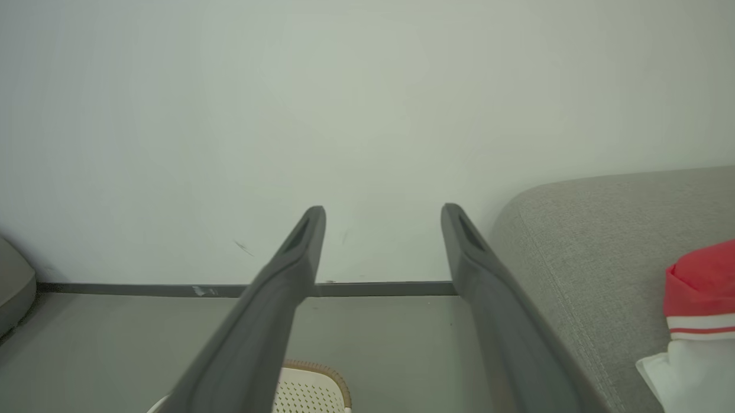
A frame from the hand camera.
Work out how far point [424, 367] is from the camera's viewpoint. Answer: 574 mm
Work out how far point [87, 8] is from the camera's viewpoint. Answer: 448 mm
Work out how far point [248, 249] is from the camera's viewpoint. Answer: 709 mm
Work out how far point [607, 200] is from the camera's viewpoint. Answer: 356 mm
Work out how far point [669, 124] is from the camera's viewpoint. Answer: 409 mm
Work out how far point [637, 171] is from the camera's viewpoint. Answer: 457 mm
